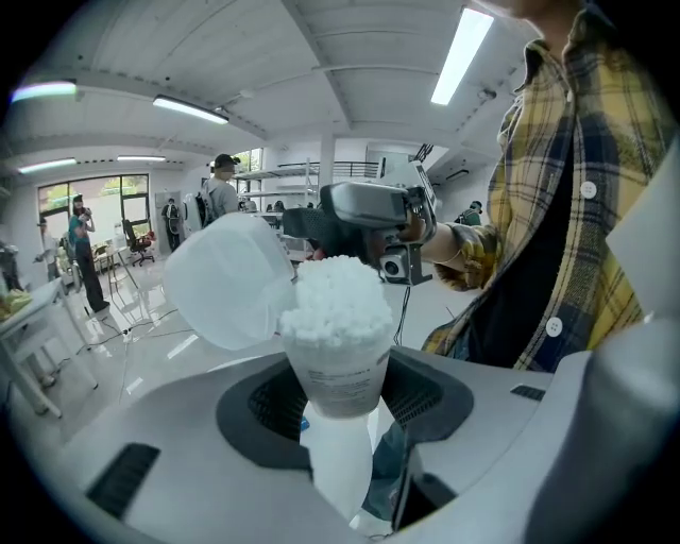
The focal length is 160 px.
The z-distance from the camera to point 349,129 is 2.375 m.
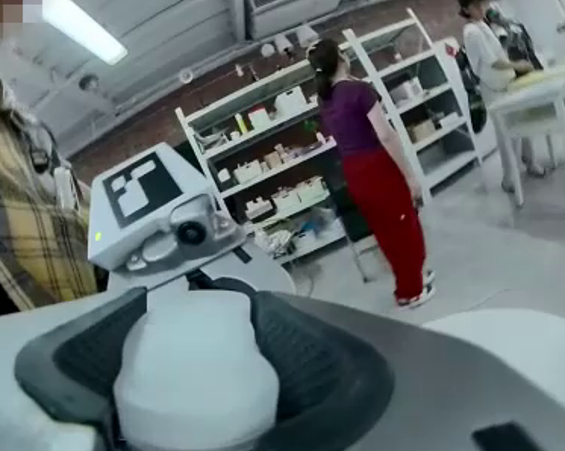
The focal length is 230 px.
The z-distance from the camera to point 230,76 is 2.419 m.
